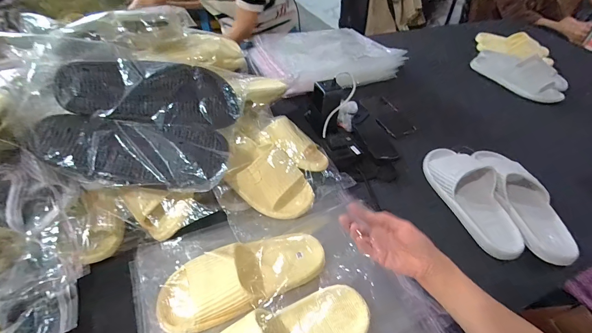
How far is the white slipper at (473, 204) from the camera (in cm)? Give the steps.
Edges: (433, 149), (520, 255)
Actual size parallel to the image plane: about 27.1 cm
Apparent size = sqrt((520 - 433)^2 + (255 - 149)^2) = 137 px
Focal length: about 290 px
Depth = focal length * actual size / apparent size = 290 * 27.1 / 137 = 57.4 cm
